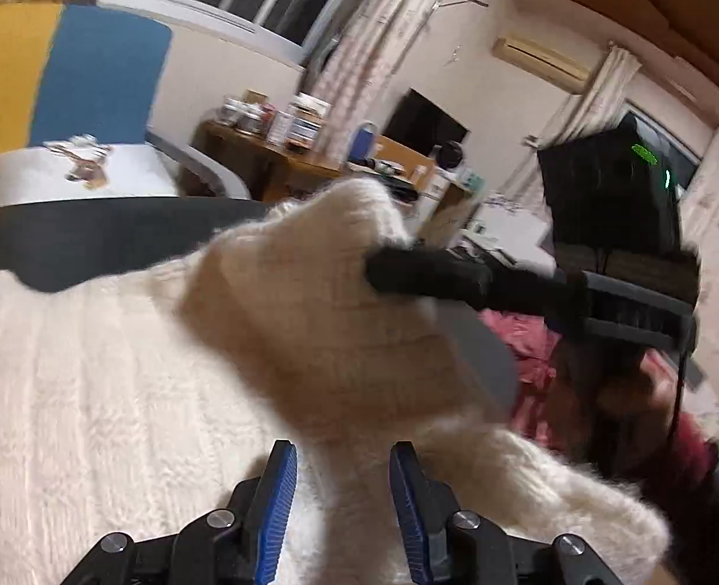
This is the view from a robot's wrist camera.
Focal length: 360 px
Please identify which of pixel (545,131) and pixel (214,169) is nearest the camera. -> pixel (214,169)
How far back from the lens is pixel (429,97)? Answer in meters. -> 2.38
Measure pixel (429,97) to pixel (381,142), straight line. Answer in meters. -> 0.64
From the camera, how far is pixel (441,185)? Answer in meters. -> 2.36
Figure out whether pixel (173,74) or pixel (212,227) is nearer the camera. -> pixel (212,227)
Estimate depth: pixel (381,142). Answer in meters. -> 2.20
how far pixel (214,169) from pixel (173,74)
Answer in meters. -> 0.72
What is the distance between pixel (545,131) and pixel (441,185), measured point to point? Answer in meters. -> 1.21
